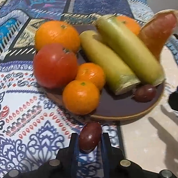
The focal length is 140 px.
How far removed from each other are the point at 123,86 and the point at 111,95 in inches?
1.02

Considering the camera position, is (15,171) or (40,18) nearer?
(15,171)

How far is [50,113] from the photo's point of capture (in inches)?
5.49

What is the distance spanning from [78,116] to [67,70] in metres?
0.049

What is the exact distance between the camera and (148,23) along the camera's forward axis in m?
0.152

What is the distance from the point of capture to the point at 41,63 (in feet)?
0.398

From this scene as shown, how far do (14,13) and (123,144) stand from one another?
32.0 cm

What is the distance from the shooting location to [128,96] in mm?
168

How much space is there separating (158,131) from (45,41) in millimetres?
175

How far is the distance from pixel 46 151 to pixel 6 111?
0.216 feet

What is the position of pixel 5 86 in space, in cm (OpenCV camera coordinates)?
(-10.7, -0.5, 15.1)

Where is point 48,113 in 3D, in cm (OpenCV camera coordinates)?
(-4.4, 2.5, 13.9)

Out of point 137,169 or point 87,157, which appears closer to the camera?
point 137,169

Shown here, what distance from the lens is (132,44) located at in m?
0.157

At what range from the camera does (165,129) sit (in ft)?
0.486

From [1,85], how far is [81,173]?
0.145 meters

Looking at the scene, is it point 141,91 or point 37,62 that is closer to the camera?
point 37,62

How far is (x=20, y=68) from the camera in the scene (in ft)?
0.554

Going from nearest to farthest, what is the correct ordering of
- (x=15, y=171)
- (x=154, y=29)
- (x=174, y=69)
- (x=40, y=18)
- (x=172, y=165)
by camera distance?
(x=15, y=171) → (x=172, y=165) → (x=154, y=29) → (x=174, y=69) → (x=40, y=18)

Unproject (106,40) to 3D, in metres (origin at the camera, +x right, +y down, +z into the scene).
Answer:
(0.023, -0.064, 0.168)

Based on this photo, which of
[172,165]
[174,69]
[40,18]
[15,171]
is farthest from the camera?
[40,18]

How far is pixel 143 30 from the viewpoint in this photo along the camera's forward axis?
0.163 meters

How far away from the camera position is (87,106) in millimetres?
118
